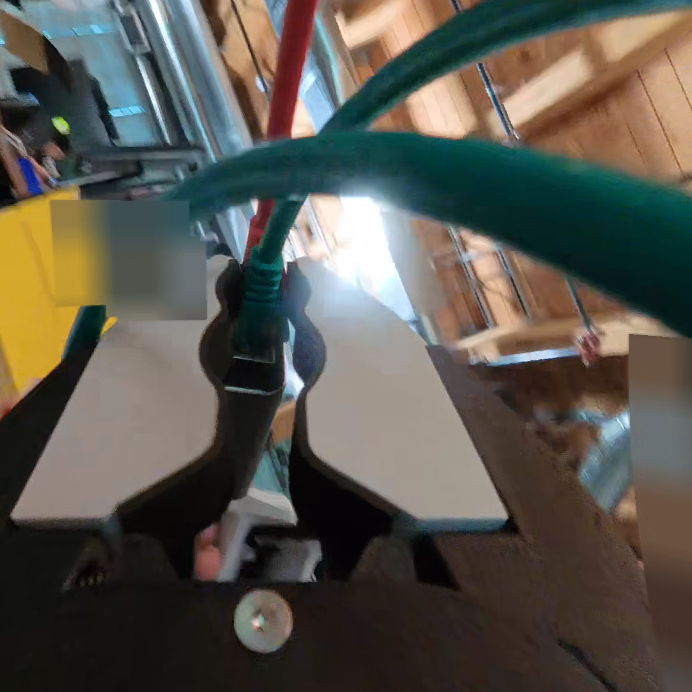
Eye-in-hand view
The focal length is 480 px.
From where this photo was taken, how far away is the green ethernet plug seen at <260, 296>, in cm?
11.8 cm
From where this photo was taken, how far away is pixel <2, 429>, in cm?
7.0 cm
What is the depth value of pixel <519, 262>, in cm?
336.4 cm
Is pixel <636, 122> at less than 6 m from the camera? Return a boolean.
True
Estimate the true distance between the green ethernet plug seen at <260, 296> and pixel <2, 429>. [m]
0.064 m
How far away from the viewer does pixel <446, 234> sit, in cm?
377.2 cm
